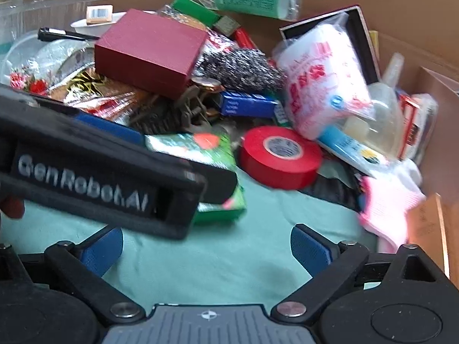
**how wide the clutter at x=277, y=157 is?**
0.069 m

